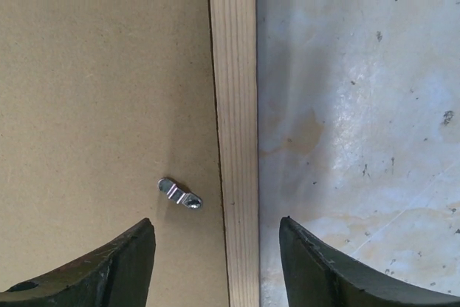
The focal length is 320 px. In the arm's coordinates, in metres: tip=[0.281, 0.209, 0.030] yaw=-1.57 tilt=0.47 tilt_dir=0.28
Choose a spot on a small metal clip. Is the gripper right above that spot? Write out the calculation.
Small metal clip: pixel (182, 197)
Spot straight below the gripper: (218, 218)
Offset right in the image ≈ -0.017 m
Offset up in the image ≈ 0.011 m
Image right, in the arm's axes = (cos(yaw), sin(yaw)) = (cos(-1.57), sin(-1.57)) = (0.001, -1.000)
Image up, in the arm's axes = (-sin(yaw), cos(yaw)) = (1.000, 0.001)
Move = offset right * image right + offset up * image up = -0.017 * (0.001, -1.000) + 0.011 * (1.000, 0.001) = (0.011, 0.017) m
Goal = tip + move = (0.281, 0.209) + (0.011, 0.017) = (0.292, 0.226) m
Distance to move = sqrt(0.011^2 + 0.017^2) = 0.02025 m
Lined up (within 0.02 m)? 0.02025 >= 0.02, so no
